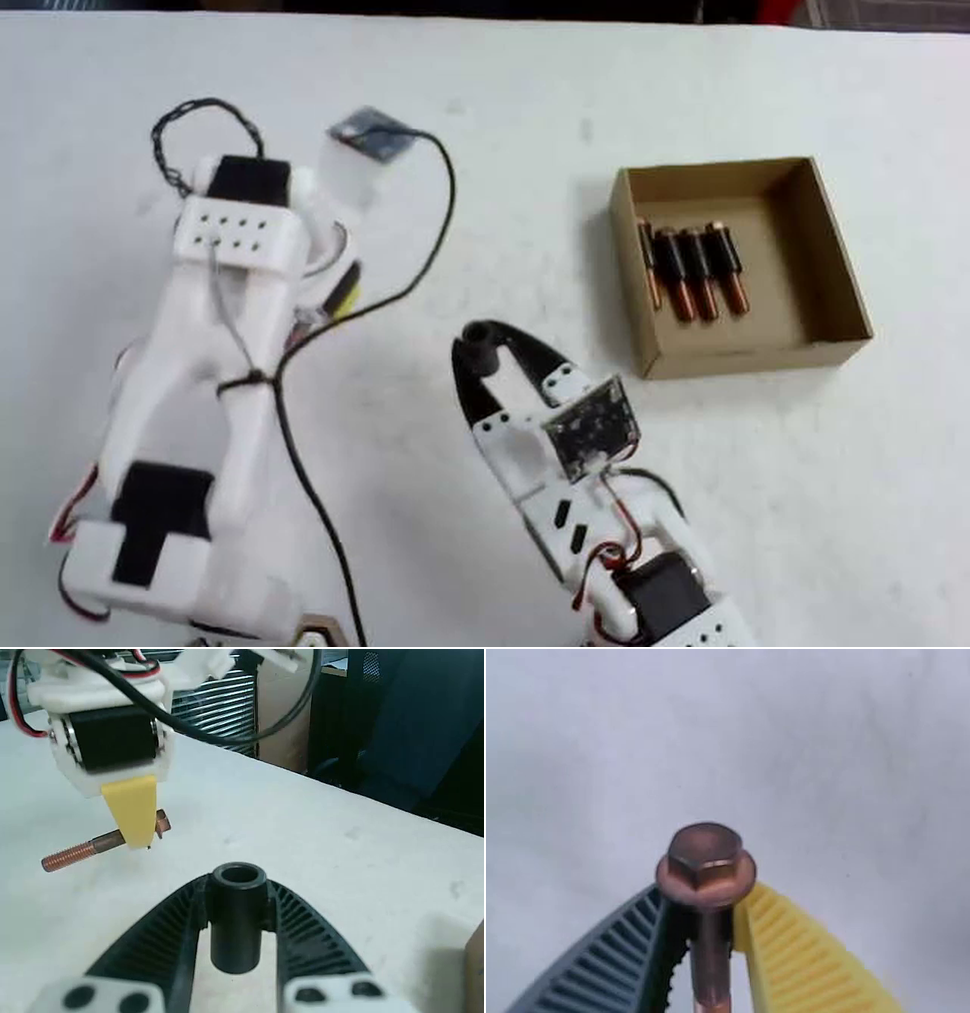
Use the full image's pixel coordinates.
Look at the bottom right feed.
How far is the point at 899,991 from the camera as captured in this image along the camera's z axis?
0.23 m

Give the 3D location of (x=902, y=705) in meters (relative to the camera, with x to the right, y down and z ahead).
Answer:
(0.062, -0.045, 0.181)

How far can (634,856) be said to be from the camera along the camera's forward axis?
210 millimetres

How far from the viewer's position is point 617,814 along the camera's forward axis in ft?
0.67

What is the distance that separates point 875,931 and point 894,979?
0.03m

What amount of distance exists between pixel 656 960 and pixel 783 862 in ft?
0.37

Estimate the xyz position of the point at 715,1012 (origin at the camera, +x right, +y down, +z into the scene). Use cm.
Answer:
(-0.3, 4.8, 13.9)

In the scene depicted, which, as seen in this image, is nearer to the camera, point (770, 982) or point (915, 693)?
point (770, 982)

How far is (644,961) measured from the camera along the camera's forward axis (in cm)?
9.8

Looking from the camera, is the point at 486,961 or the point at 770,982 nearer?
the point at 770,982

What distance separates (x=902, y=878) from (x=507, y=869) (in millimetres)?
161

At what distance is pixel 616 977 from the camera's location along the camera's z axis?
0.09m

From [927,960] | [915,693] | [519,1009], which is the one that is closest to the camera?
[519,1009]

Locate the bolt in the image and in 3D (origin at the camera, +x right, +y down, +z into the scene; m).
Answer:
[704, 908], at (-0.005, 0.016, 0.112)

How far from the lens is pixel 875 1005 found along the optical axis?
8.8 centimetres

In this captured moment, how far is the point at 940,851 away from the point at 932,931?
1.41 inches

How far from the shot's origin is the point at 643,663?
0.18 metres

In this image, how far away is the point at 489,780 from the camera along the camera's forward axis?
203 millimetres
